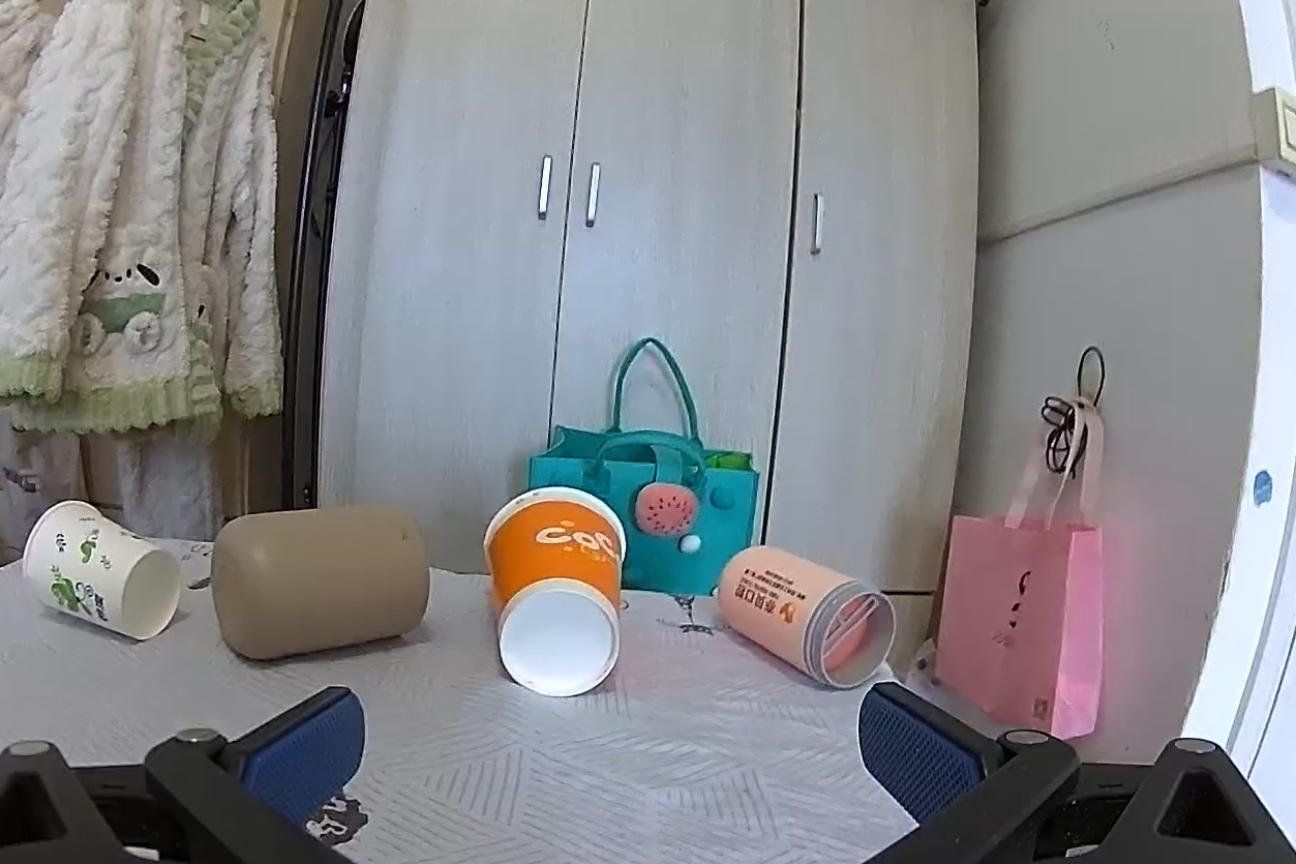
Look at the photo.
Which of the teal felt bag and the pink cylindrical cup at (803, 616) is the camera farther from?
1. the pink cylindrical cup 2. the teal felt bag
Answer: 2
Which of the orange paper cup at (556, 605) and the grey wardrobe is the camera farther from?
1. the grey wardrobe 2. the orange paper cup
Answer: 1
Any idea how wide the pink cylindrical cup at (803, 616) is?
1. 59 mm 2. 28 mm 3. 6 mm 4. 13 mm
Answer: 1
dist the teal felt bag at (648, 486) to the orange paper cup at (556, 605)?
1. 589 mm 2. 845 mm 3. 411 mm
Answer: 1
